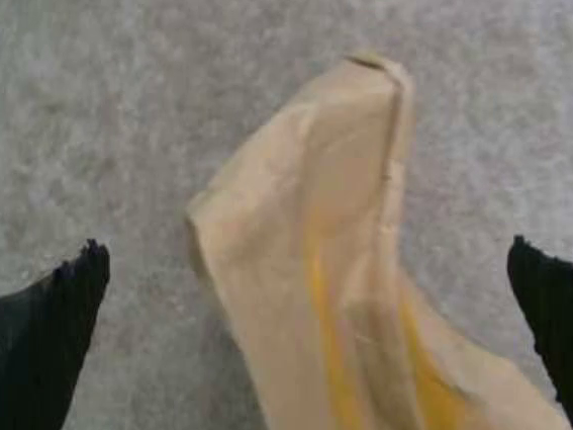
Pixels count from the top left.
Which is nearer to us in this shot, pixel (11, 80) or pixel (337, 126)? Pixel (337, 126).
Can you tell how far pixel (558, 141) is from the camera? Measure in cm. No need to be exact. 23 cm.
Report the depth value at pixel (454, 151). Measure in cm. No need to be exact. 22 cm.
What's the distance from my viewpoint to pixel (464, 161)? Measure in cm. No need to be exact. 22 cm.
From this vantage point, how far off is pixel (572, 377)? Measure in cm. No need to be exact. 10 cm.
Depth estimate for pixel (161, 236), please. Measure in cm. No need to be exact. 19 cm.
